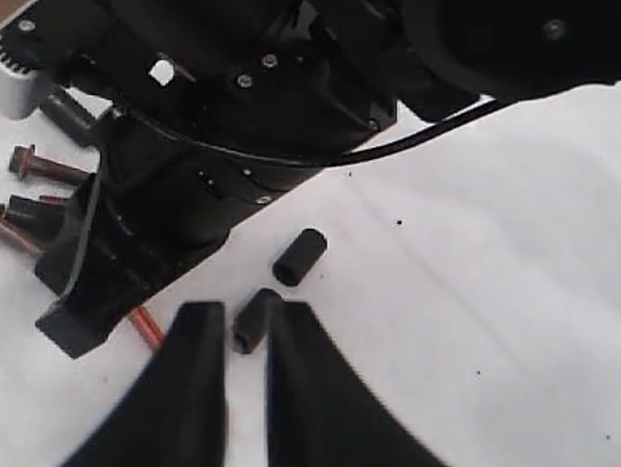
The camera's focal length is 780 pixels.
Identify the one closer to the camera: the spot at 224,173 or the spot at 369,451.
The spot at 369,451
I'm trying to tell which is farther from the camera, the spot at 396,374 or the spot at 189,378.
The spot at 396,374
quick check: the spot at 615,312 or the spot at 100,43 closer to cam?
The spot at 100,43
